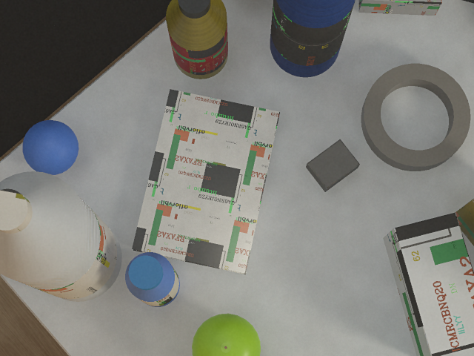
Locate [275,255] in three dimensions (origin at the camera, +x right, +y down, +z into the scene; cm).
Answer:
(3.9, 8.0, 97.9)

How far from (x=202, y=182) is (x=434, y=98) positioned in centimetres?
26.4

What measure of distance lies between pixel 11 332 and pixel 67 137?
92.2cm

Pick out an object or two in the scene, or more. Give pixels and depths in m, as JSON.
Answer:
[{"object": "ball", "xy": [50, 147], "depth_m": 0.945}]

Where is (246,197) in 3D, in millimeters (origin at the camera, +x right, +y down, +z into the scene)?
(10, 20, 978)

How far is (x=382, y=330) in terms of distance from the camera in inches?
37.92

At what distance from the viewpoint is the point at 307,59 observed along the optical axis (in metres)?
0.96

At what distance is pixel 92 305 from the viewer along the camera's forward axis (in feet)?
3.18

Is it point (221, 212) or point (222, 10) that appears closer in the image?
point (222, 10)

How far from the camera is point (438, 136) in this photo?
1003 mm

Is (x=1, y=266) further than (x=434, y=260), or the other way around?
(x=434, y=260)

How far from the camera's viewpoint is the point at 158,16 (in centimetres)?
187.0

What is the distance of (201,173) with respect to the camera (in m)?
0.98

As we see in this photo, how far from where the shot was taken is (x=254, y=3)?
1033 millimetres

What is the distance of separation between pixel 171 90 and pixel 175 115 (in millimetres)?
27

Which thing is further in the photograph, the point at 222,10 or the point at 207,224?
the point at 207,224

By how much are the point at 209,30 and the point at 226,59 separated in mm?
112

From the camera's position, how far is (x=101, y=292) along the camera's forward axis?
3.141ft
